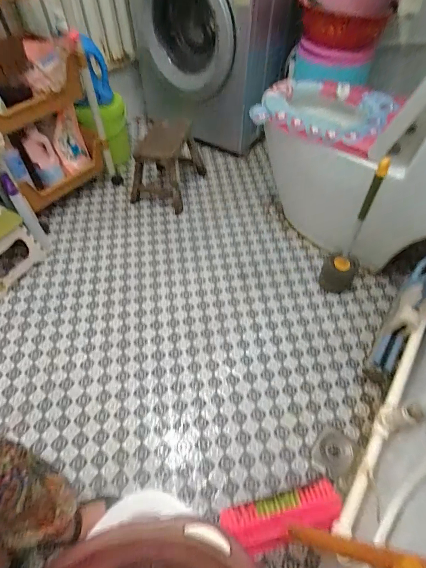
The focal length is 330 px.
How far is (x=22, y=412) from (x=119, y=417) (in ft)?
1.499

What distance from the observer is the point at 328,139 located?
976 millimetres

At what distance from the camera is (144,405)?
0.915m

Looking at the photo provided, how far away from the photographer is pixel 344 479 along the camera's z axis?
82.4 centimetres

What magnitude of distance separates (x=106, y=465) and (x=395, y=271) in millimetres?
1162

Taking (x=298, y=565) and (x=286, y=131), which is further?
(x=286, y=131)

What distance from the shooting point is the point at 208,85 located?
1.475m

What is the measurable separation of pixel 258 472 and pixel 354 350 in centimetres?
47.4

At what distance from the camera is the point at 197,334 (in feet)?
1.829

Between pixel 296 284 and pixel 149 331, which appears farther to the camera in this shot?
pixel 296 284

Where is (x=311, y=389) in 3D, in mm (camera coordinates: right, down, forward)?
(288, 310, 955)

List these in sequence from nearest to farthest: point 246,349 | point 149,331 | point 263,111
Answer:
point 149,331 → point 246,349 → point 263,111

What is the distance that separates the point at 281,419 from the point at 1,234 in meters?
1.048

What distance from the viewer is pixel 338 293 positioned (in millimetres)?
1165

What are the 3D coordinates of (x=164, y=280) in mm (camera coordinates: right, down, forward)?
(-94, -6, 637)

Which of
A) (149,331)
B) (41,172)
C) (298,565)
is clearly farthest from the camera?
(41,172)

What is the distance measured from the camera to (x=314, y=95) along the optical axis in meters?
1.201

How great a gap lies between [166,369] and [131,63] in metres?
1.635

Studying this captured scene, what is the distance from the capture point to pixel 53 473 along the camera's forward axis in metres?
0.681

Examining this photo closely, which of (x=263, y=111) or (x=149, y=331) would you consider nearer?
(x=149, y=331)

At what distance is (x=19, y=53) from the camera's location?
1056 mm

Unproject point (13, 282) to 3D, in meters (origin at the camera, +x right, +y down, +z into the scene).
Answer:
(-0.714, -0.005, 1.164)

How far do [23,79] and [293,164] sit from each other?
0.980m
